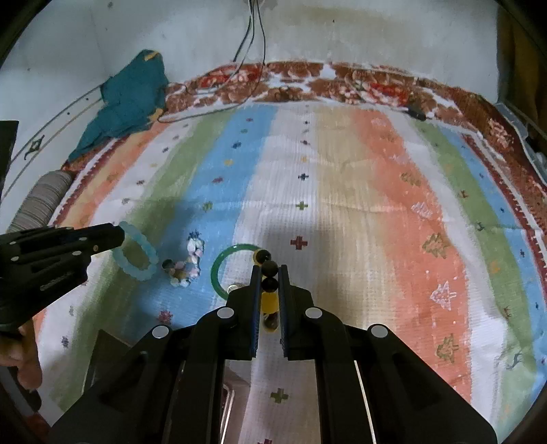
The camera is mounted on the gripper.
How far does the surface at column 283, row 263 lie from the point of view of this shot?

Approximately 9.3 inches

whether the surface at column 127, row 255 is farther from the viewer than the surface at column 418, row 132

No

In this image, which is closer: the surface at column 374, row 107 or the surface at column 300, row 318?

The surface at column 300, row 318

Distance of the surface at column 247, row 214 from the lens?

Approximately 11.3 inches

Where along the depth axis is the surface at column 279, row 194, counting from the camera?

Approximately 12.0 inches

